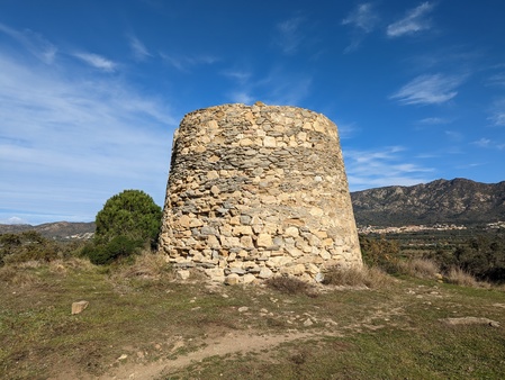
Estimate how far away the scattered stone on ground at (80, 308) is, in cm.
603.3
